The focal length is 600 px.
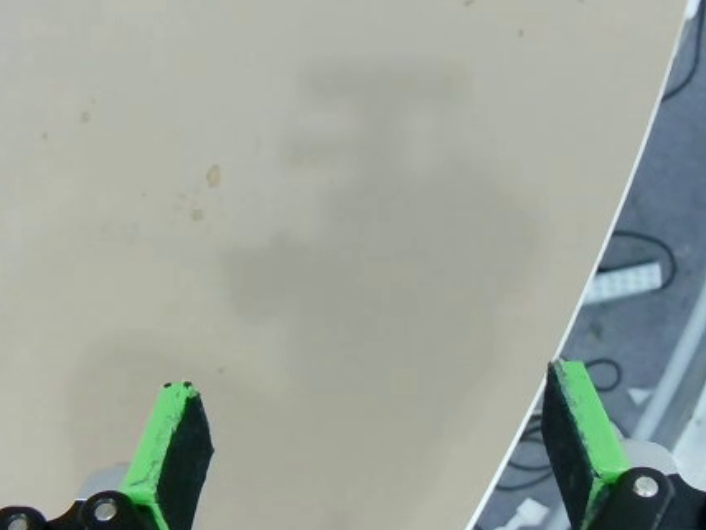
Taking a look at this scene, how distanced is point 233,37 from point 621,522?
0.283 m

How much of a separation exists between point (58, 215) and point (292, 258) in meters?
0.135

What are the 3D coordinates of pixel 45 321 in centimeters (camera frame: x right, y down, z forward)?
(-18.1, 3.4, 32.1)

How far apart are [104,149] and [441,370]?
9.08 inches

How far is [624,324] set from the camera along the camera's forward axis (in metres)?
1.267

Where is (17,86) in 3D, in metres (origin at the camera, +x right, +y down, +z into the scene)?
(-0.187, -0.097, 0.286)

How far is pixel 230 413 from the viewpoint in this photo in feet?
1.138

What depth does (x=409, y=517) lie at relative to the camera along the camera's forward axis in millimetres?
381

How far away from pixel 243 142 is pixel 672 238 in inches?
47.51

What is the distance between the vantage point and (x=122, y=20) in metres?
0.284

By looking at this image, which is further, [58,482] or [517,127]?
[58,482]

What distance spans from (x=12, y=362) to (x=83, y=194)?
0.118 m

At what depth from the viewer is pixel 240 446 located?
0.353 metres

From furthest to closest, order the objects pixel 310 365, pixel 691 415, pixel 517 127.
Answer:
pixel 691 415
pixel 310 365
pixel 517 127

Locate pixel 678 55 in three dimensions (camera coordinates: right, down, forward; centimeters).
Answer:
(71.3, -45.6, 112.3)

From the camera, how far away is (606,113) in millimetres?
319

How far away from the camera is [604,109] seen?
31.8cm

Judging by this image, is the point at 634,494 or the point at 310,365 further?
the point at 310,365

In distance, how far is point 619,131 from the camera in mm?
322

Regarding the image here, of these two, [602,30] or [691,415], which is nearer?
[602,30]

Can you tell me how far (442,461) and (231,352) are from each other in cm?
15.2

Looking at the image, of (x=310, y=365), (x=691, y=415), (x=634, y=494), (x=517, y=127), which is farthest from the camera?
(x=691, y=415)

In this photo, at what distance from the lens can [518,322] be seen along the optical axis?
349 mm
